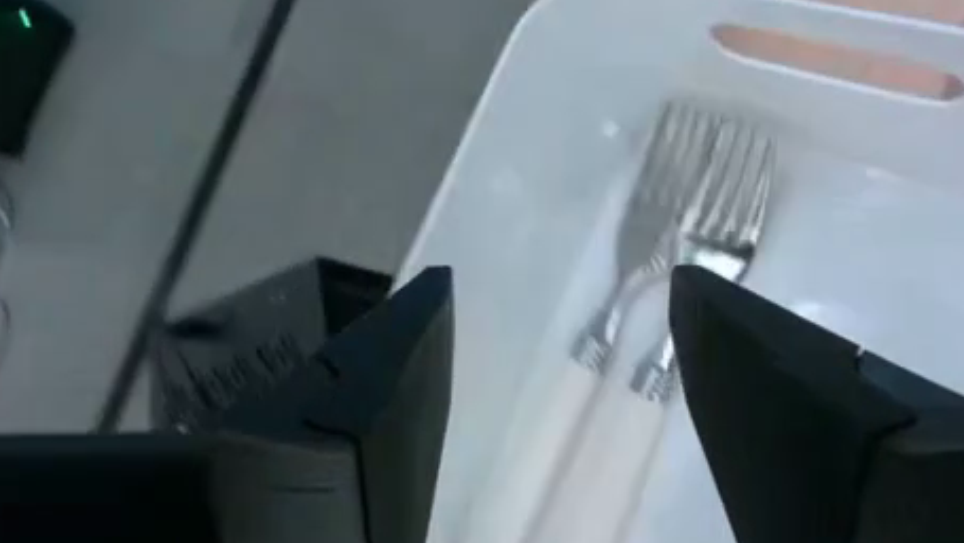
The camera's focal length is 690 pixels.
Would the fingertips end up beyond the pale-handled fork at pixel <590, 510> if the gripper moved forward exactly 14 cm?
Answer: yes
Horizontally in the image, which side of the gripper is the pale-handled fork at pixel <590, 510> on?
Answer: right
